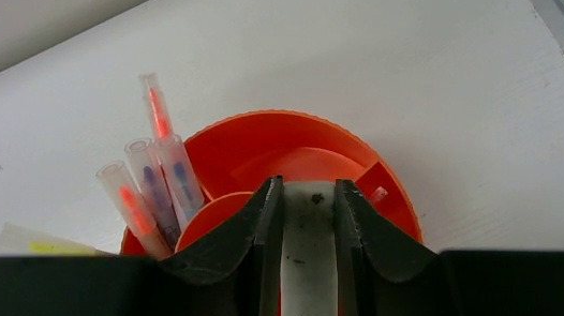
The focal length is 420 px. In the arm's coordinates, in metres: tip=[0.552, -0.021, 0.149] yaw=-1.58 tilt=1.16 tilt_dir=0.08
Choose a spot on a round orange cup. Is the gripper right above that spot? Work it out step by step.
Round orange cup: pixel (280, 125)
Going straight down, the gripper lands at: (308, 187)
Offset right in the image ≈ -0.033 m
Offset up in the image ≈ 0.049 m
Image right, in the arm's axes = (cos(yaw), sin(yaw)) = (cos(-1.58), sin(-1.58)) = (-0.009, -1.000)
Image up, in the arm's axes = (-sin(yaw), cos(yaw)) = (1.000, -0.009)
Move = offset right × image right + offset up × image up = -0.033 × (-0.009, -1.000) + 0.049 × (1.000, -0.009) = (0.049, 0.033) m
Goal = tip + move = (0.552, -0.021) + (0.049, 0.033) = (0.601, 0.012) m
Distance to move = √(0.049² + 0.033²) = 0.059 m
Lined up (within 0.02 m)? 0.059 ≥ 0.02, so no
